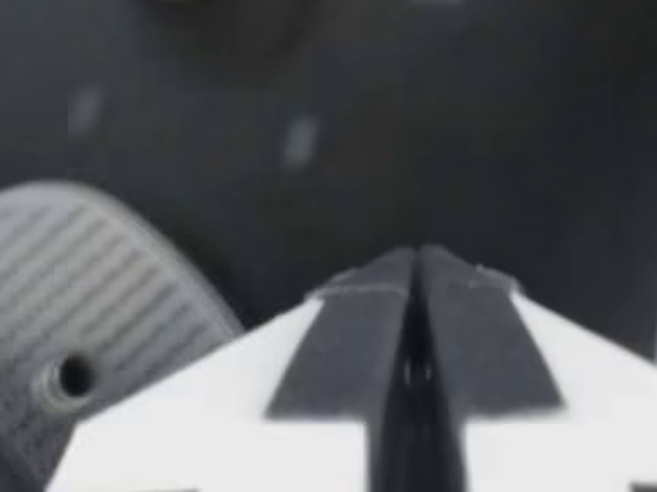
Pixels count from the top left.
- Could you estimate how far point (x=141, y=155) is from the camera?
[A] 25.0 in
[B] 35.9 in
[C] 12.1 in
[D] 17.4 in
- D
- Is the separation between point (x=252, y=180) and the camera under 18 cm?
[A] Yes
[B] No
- B
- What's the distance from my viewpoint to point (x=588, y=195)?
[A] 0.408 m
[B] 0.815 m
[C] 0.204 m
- A
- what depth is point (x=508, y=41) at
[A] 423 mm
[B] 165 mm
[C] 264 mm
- A
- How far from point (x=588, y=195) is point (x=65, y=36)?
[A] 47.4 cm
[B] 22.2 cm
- B
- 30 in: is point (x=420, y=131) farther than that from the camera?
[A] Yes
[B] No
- B
